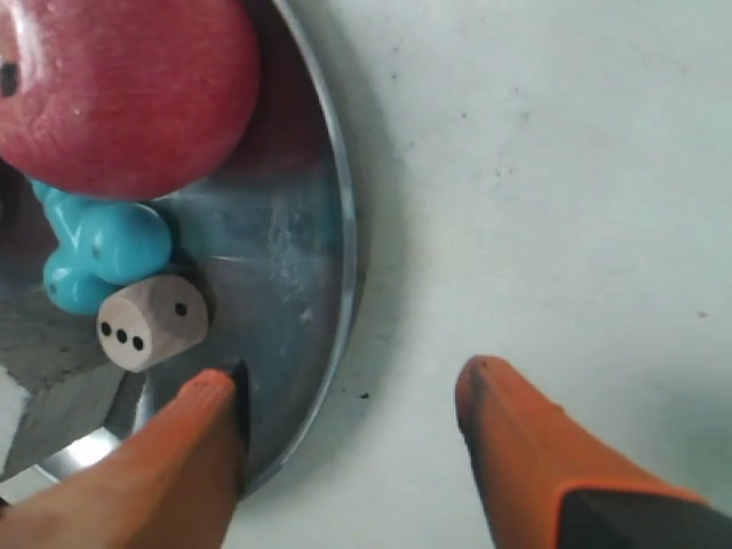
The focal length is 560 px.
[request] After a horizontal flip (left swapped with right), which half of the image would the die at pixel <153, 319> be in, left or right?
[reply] Right
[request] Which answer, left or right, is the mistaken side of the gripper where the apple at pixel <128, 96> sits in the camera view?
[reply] Right
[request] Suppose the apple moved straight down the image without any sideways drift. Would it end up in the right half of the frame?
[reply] No
